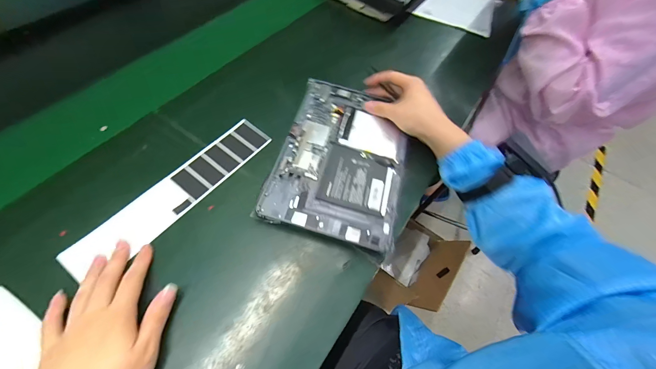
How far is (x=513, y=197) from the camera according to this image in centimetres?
36.0

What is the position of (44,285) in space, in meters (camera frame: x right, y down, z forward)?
(-0.291, 0.104, 0.289)

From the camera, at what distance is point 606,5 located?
17.57 inches

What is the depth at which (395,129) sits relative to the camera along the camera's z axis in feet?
1.375

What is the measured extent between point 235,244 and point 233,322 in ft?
0.282

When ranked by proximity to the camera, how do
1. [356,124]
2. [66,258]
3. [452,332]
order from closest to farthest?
1. [66,258]
2. [356,124]
3. [452,332]

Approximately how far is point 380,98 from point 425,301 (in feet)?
1.967

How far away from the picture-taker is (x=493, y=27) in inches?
24.11

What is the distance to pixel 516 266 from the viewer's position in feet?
1.211

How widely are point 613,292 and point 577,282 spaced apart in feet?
0.081

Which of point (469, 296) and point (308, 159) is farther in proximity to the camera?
point (469, 296)

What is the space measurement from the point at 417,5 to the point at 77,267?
74.8 cm

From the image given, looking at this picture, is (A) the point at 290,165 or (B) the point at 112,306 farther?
(A) the point at 290,165

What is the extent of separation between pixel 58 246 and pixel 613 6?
0.820 metres

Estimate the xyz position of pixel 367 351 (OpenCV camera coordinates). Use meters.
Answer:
(0.060, 0.257, 0.431)

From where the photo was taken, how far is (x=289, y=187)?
1.178 feet

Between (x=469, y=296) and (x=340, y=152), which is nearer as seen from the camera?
(x=340, y=152)

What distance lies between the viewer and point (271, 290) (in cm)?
32.8

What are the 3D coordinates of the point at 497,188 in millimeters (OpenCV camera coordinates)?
(221, 6, 365)

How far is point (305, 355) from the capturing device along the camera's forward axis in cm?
29.8

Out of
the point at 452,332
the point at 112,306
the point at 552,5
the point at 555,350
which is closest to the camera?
the point at 555,350

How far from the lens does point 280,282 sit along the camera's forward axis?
13.14 inches

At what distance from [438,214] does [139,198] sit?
973 mm
